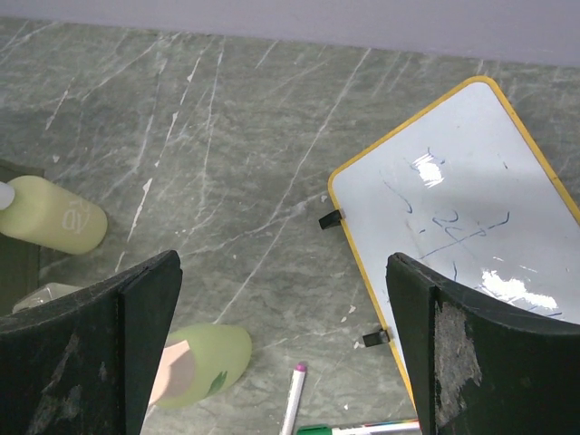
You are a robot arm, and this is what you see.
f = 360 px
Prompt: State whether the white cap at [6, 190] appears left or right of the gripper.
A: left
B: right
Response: A

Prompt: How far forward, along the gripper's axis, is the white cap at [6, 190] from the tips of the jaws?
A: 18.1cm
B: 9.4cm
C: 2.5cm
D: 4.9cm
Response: A

